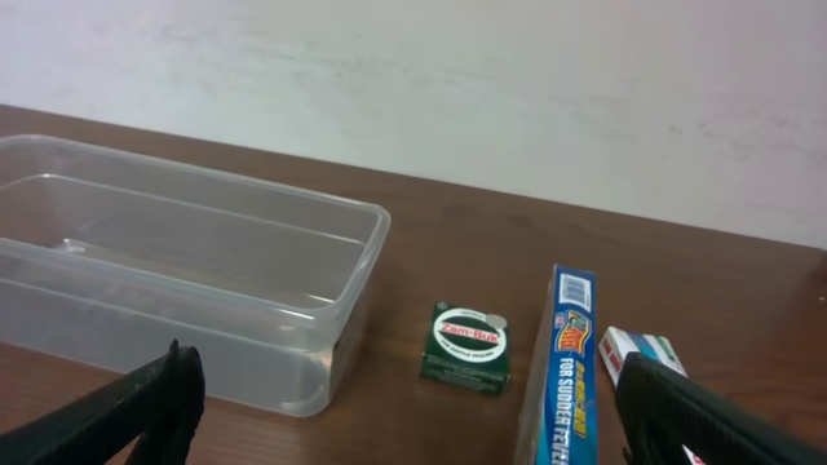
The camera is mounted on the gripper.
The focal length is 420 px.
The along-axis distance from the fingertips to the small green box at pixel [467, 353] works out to 16.5 cm.
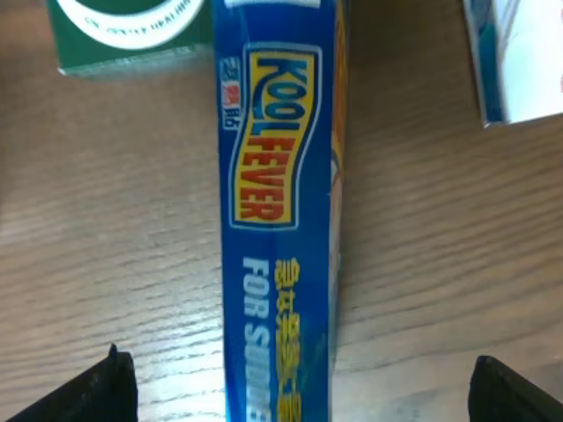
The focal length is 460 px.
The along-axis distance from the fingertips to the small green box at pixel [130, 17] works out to 10.0 cm.
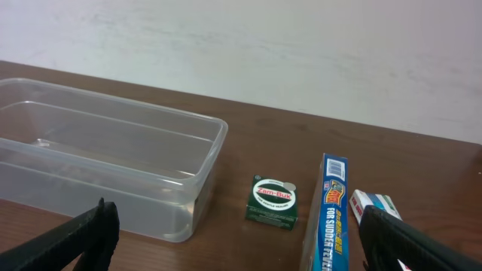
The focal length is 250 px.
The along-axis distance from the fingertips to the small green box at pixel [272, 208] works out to 16.1 cm.
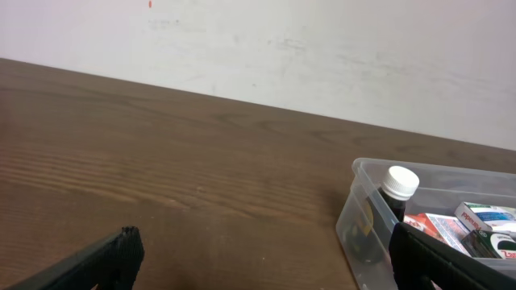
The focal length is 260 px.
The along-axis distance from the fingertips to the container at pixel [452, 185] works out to 21.1 cm.
